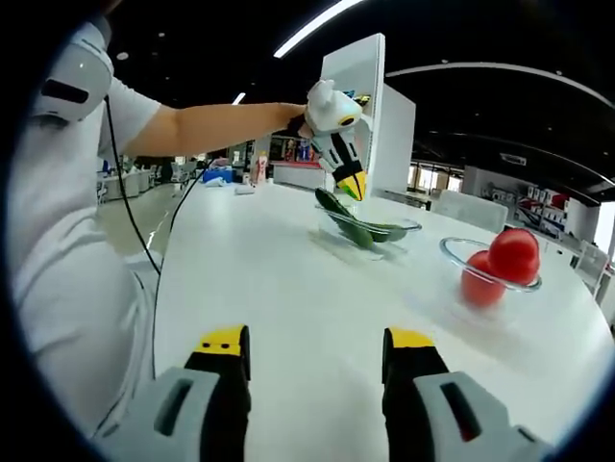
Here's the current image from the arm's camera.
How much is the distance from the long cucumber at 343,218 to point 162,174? Around 6285 millimeters, point to point.
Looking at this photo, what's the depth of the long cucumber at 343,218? Its depth is about 347 millimeters.
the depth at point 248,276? I'd say 235 millimeters.
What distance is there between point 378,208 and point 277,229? Around 579 millimeters.
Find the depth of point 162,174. It's about 4386 millimeters away.
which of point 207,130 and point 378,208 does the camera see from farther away Point 378,208, by depth.
